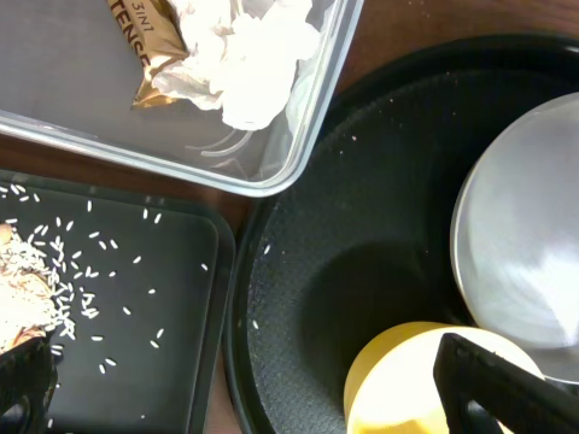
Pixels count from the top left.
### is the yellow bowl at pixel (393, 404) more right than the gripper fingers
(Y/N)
Y.

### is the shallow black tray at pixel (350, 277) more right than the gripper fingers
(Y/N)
Y.

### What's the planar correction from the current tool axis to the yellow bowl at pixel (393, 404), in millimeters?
Aligning the claw with the yellow bowl at pixel (393, 404) in the gripper's frame takes 98mm to the right and 155mm down.

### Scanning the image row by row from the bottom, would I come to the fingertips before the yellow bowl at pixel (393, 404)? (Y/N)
N.

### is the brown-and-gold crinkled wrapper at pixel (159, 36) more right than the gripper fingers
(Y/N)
N.

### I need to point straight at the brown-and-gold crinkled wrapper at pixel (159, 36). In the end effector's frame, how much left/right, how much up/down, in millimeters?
Move the gripper 49mm to the left and 67mm up.

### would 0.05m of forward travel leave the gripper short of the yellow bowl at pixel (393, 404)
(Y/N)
Y.

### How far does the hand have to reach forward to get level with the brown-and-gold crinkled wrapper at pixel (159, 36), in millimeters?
Roughly 168mm ahead of the tips.

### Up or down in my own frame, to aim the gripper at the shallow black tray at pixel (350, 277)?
For pointing at the shallow black tray at pixel (350, 277), the required vertical shift in the tool frame is down.

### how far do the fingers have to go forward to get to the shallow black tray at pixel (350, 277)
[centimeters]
Roughly 14.7cm.

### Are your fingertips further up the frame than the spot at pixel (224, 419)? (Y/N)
Y.

